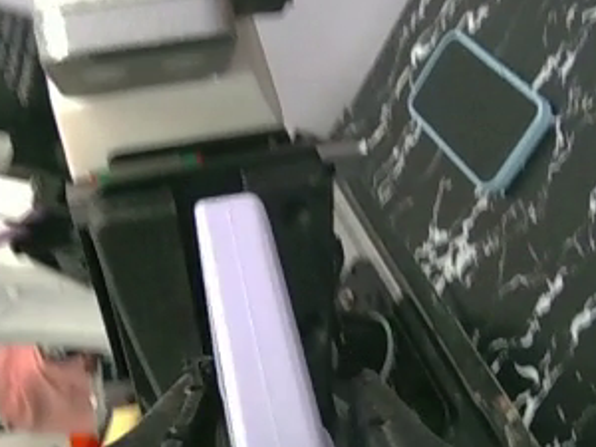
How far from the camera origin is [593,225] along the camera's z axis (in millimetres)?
494

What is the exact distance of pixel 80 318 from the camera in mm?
528

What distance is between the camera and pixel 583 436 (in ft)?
1.506

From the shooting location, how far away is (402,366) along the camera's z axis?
0.617 m

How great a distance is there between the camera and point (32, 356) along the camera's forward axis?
1.433 m

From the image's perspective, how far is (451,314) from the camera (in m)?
0.588

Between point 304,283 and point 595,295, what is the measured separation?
1.079 ft

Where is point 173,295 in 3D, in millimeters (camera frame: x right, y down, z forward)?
(-32, 19, 198)

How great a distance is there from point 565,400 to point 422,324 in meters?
0.158

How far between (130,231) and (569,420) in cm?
36.6

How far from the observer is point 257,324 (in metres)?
0.115

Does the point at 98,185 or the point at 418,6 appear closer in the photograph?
the point at 98,185

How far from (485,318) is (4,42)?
1.291ft

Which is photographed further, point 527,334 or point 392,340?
point 392,340

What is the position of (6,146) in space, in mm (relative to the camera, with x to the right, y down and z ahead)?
(-101, -26, 271)

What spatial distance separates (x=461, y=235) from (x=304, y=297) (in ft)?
1.357

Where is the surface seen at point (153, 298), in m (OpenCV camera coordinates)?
(-0.037, 0.020, 0.198)

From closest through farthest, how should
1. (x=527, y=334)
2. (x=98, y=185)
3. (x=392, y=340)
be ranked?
(x=98, y=185) → (x=527, y=334) → (x=392, y=340)

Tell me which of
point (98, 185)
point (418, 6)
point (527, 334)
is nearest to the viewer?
point (98, 185)

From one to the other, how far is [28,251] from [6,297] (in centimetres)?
16.5

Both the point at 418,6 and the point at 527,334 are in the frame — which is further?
the point at 418,6

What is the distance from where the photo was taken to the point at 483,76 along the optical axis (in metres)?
0.610

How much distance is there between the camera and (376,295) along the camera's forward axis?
26.65 inches
